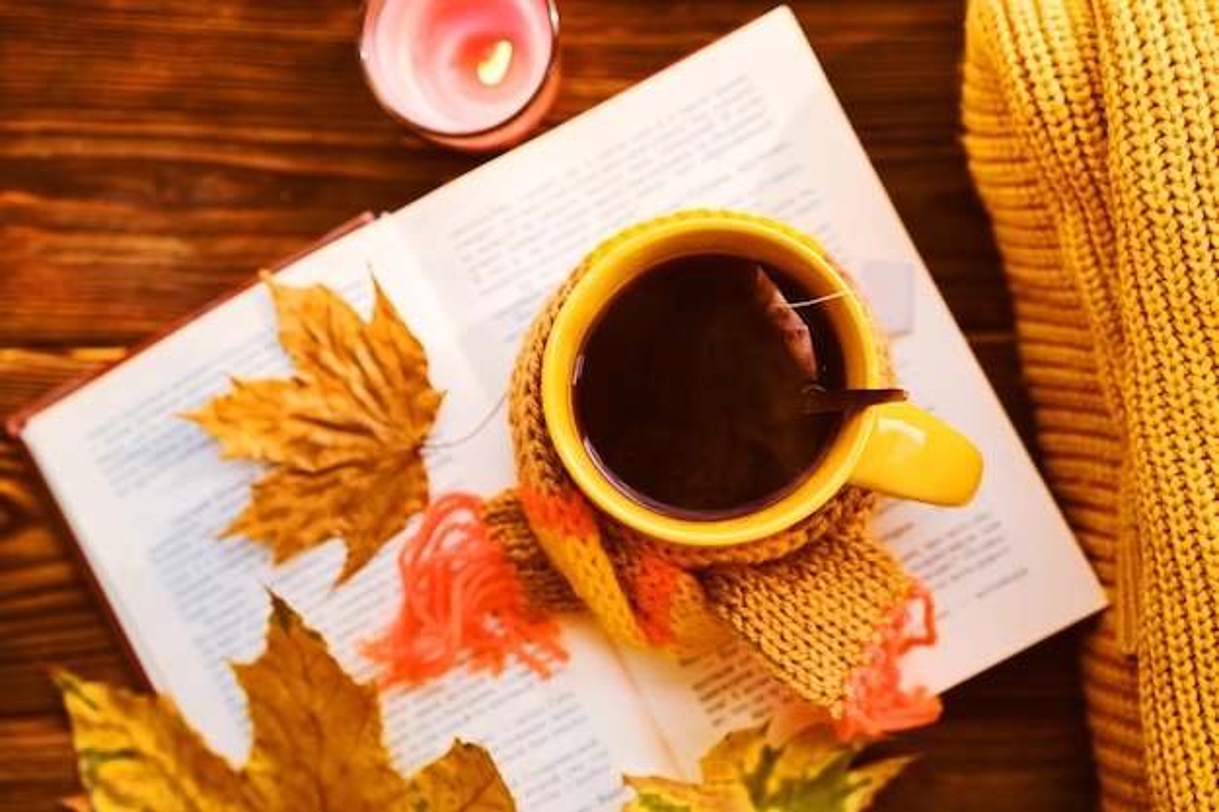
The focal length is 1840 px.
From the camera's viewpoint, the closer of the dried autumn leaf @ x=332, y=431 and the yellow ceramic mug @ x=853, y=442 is the yellow ceramic mug.
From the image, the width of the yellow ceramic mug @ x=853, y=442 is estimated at 9 cm.
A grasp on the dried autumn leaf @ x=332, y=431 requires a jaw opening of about 10 cm.
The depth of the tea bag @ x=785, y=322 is 52 cm.
